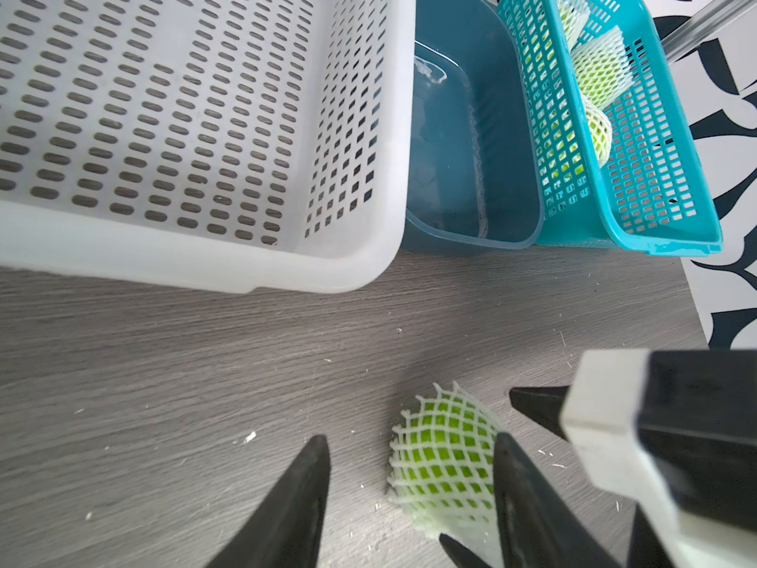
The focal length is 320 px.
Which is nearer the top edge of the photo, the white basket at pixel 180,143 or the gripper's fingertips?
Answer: the white basket at pixel 180,143
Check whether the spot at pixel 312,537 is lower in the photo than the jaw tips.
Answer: yes
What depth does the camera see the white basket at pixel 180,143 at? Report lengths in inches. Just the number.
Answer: 8.1
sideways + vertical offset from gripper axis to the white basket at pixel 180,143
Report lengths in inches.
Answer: left: 5.7, up: 2.6
